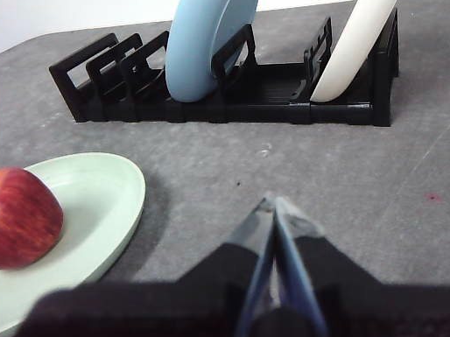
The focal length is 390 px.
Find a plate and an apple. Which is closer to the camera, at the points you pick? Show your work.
Plate: at (98, 187), depth: about 37.6 cm
Apple: at (24, 209), depth: about 28.4 cm
Depths: 28.4 < 37.6
Answer: apple
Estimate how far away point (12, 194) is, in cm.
28.2
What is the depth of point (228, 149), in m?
0.401
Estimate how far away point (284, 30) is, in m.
0.673
